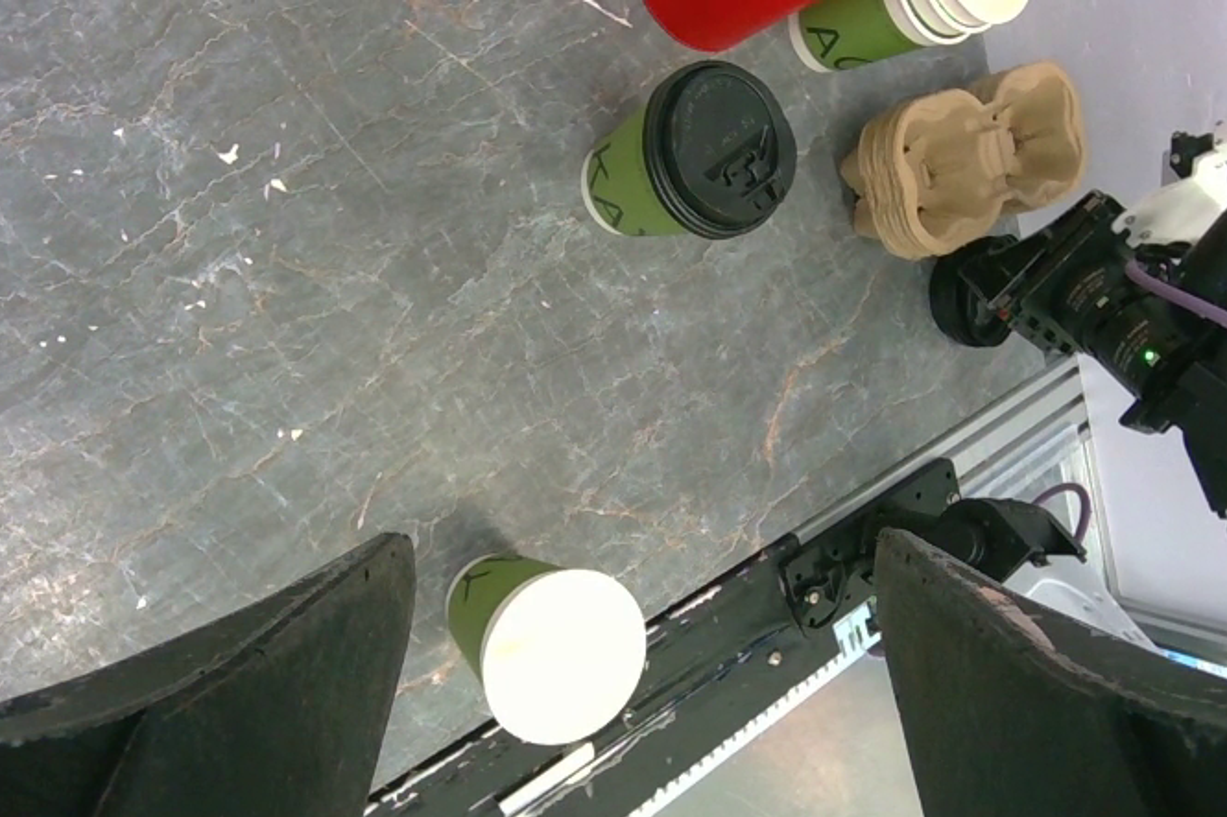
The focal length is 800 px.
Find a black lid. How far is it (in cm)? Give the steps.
Pixel: (716, 130)
Edges: (679, 70), (756, 225)
Size in pixels = √((756 - 679)² + (225 - 70)²) = 173 px
Actual size ≈ 8.6 cm
Distance = focal length · actual size / size in pixels = 800 · 8.6 / 173 = 39.8 cm
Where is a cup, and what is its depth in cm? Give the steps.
Pixel: (548, 635)
Edges: (477, 677), (631, 596)
Size in pixels = √((631 - 477)² + (677 - 596)²) = 174 px
Actual size ≈ 8.5 cm
Distance = focal length · actual size / size in pixels = 800 · 8.5 / 174 = 39.1 cm
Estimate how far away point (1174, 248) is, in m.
0.483
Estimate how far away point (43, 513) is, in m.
0.371
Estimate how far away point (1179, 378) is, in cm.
44.6
